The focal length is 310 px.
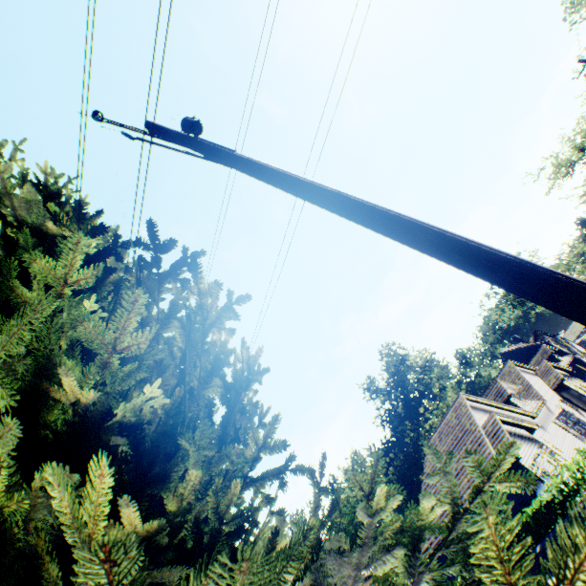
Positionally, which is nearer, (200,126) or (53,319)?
(53,319)

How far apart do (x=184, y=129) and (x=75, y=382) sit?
4566mm

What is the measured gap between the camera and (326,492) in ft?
5.82

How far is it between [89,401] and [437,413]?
243 feet

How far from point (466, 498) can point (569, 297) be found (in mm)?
23307

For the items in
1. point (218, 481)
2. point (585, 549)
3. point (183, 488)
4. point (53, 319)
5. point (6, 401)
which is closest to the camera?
point (585, 549)

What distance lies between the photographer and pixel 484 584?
2.40ft

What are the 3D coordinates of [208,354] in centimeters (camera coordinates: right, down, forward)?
(-90, 65, 328)

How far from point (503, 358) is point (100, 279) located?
6378 centimetres

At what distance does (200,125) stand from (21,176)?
9.51 feet

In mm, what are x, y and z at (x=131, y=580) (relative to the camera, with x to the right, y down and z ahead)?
(-354, 631, 674)

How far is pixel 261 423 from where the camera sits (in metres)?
3.22

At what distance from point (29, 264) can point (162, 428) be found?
1.46 meters

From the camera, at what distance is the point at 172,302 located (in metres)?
3.12

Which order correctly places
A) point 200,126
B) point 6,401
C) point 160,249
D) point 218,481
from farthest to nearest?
point 200,126 > point 160,249 > point 218,481 > point 6,401

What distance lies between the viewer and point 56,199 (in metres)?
5.00

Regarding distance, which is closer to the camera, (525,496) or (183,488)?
(183,488)

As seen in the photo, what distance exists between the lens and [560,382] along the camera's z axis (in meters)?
30.3

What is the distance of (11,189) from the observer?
10.7 feet

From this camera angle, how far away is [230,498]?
190 centimetres

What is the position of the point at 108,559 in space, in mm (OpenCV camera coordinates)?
(-390, 564, 651)

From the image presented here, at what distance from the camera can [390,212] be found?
7.80ft
